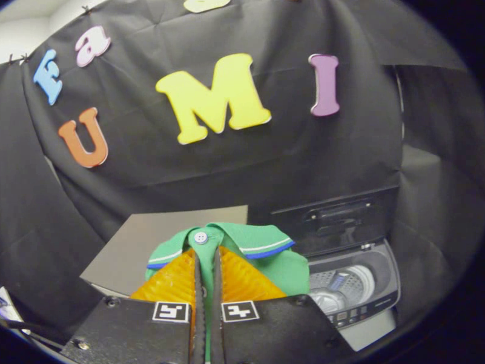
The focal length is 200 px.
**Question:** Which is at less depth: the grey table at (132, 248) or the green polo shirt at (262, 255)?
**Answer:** The green polo shirt is the nearer one.

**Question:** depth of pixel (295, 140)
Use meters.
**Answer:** The camera is 0.758 m from pixel (295, 140).

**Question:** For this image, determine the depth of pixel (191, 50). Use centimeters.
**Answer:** Close to 51.1 cm.

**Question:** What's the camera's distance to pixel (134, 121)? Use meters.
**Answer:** I'd say 0.643 m.

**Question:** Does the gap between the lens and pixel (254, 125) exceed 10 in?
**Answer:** yes

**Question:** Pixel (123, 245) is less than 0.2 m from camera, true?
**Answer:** no

